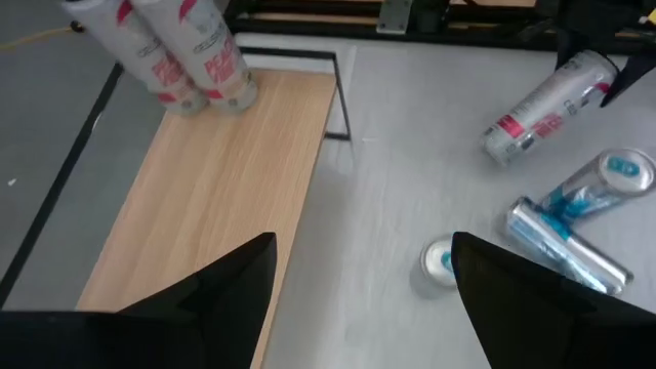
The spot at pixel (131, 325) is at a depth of 4.1 cm.
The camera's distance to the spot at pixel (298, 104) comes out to 36.9 cm.
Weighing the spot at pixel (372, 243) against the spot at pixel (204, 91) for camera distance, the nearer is the spot at pixel (204, 91).
